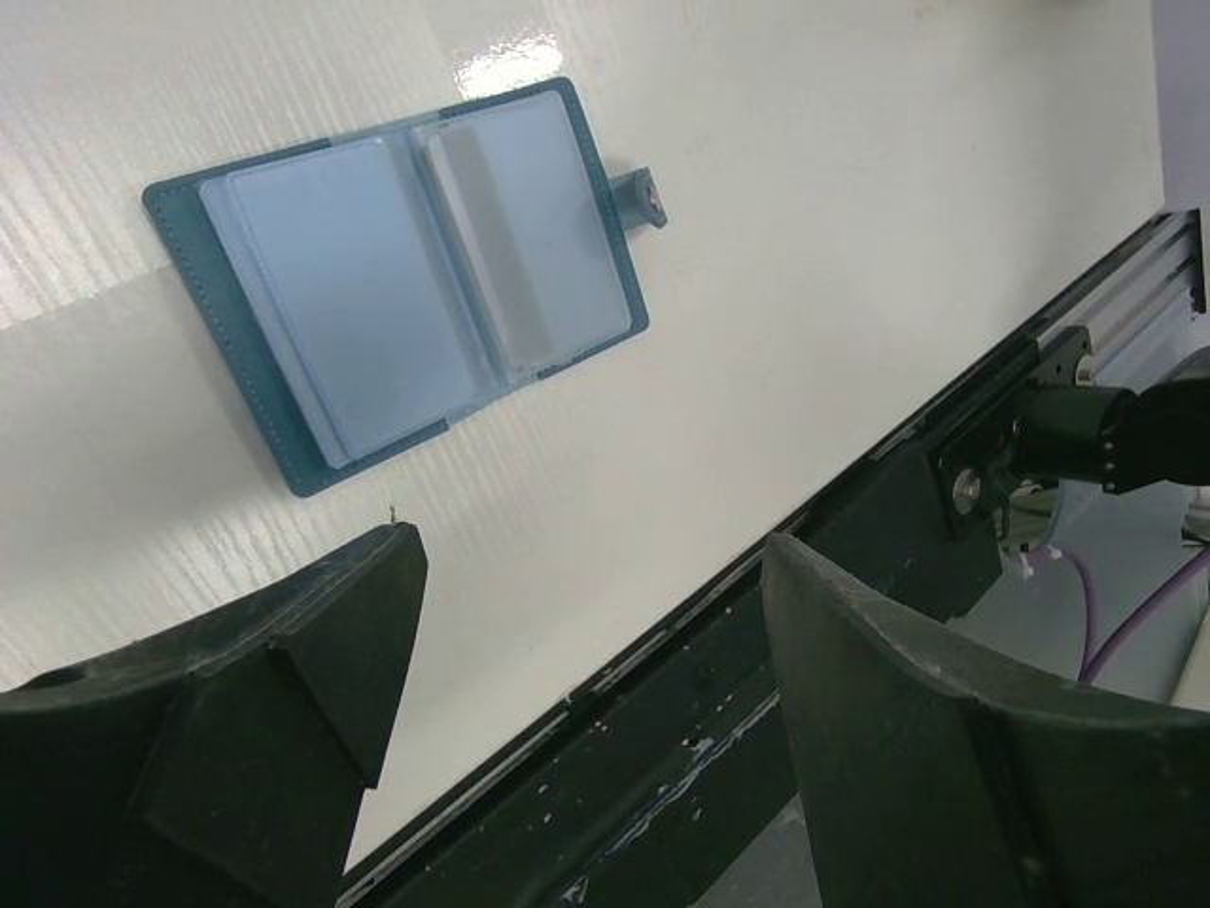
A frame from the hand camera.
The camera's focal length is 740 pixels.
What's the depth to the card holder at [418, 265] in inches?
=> 10.0 inches.
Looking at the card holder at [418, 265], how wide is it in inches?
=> 3.9 inches.
